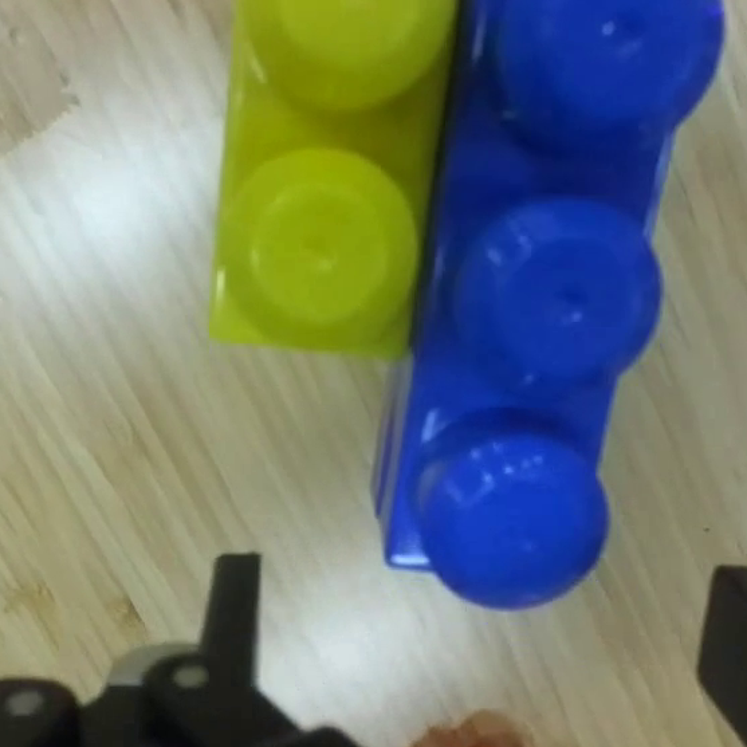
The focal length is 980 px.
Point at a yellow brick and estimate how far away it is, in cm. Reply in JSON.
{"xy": [343, 62], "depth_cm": 12.4}
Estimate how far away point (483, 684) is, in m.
0.358
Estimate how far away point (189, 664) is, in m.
0.120
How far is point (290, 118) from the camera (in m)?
0.135
